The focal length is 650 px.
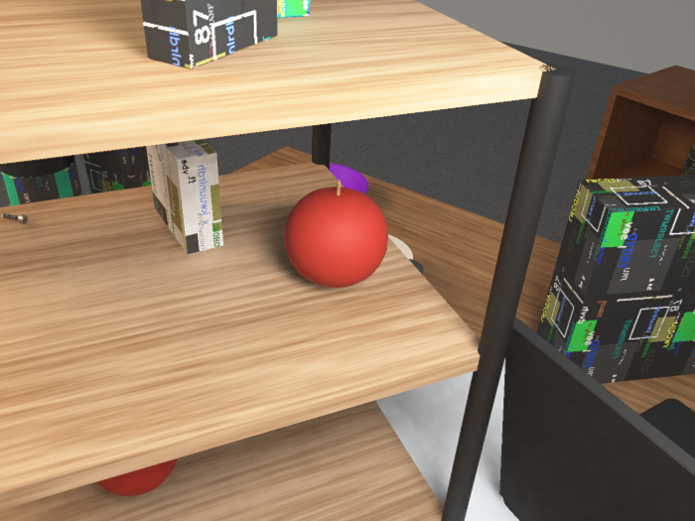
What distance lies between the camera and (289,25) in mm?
359

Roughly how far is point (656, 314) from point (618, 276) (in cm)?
7.5

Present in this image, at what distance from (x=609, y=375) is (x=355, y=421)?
272 mm

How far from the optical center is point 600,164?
1782 millimetres

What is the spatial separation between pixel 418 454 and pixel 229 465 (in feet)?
0.55

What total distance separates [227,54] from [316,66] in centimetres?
4.3

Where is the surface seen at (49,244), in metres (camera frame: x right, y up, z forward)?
(-0.227, 0.012, 0.495)

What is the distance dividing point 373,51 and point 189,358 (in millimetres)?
211

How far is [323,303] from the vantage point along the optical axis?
1.481 feet

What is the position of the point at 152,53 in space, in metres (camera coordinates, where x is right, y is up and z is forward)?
(-0.088, 0.094, 0.297)

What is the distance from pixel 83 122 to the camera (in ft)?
0.78

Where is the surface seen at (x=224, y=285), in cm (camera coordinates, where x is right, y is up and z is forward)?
(-8.7, -1.8, 46.3)

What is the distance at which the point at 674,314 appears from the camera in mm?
636

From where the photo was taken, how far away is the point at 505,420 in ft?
1.56

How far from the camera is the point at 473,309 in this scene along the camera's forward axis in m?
0.78

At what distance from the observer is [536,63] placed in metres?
0.32

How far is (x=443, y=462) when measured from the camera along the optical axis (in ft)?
1.91

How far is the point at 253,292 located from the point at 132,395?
4.61 inches
